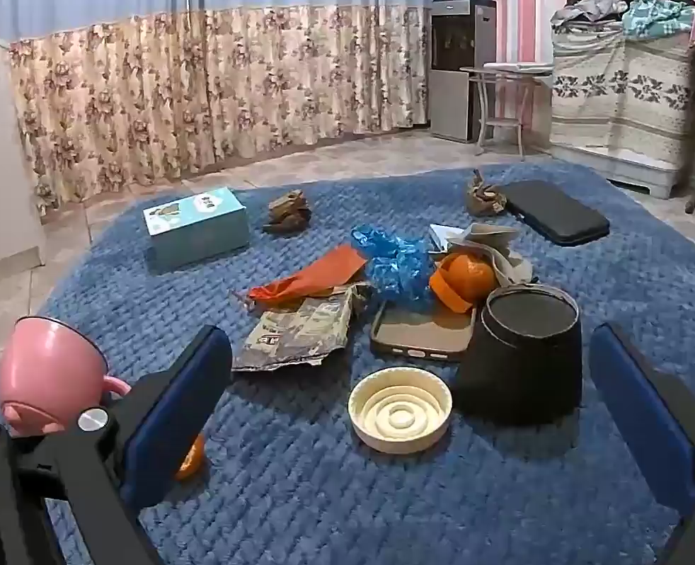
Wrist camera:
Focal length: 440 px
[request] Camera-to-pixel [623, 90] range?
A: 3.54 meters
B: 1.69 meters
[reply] B
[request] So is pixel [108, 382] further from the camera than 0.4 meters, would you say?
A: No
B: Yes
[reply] A
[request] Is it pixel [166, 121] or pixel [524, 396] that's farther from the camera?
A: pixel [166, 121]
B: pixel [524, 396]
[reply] A
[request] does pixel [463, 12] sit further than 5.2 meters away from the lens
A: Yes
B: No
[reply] B
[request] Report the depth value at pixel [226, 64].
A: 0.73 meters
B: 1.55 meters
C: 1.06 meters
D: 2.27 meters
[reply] D
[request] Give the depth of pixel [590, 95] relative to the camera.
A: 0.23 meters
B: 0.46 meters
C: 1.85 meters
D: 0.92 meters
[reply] C
